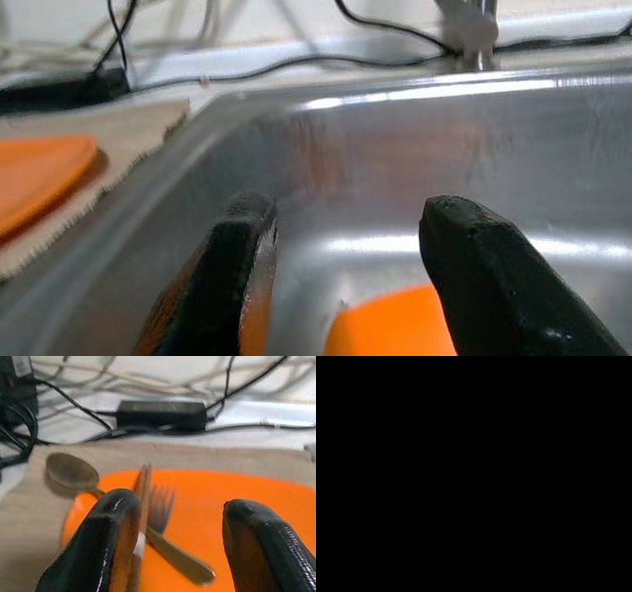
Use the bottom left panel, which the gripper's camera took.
> Say the depth of point x=314, y=449. Reply in plain English.
Point x=314, y=449 sits about 42.3 cm away.
> Distance, point x=254, y=557 to point x=181, y=410? Reply in plain English.
Roughly 40.7 cm in a straight line.
> Point x=143, y=367 and point x=86, y=586: distance? Reply in plain English.
It's about 47.3 cm.
> Estimate the camera's range to point x=157, y=533. Reply in plain English.
Its depth is about 24.7 cm.
> Is point x=181, y=410 or is point x=254, y=557 the farther one from the camera? Reply in plain English.
I'd go with point x=181, y=410.
> How far is point x=86, y=586 from where the picture was taken? Reply in plain English.
5.9 cm or so.
> Need depth of point x=278, y=566 from the camera. Reply in plain English.
That's 6.4 cm.
> Give me the depth of point x=143, y=367. Reply in plain English.
Roughly 49.4 cm from the viewpoint.
